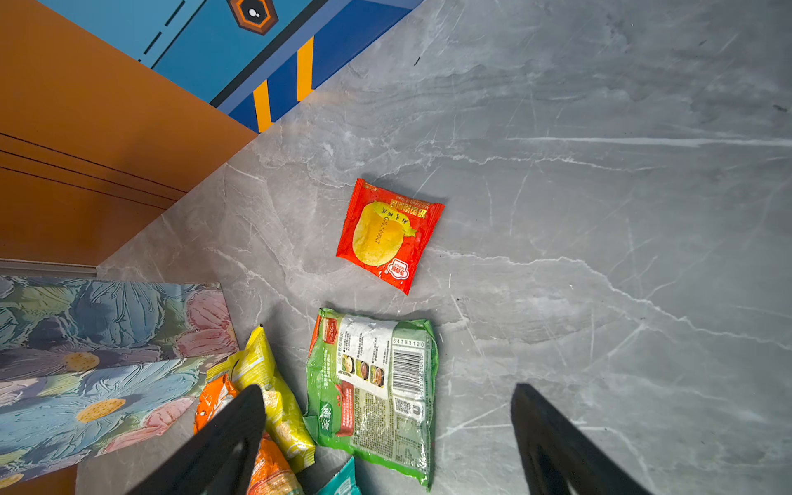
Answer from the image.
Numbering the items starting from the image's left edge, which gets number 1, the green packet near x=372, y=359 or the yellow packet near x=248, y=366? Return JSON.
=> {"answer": "the yellow packet"}
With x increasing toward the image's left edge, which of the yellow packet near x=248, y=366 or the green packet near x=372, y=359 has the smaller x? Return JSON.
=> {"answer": "the green packet"}
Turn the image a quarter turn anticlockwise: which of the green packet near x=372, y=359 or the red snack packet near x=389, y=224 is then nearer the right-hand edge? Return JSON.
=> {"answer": "the green packet"}
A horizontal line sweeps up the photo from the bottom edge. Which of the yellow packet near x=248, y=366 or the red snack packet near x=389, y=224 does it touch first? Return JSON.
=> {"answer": "the yellow packet"}
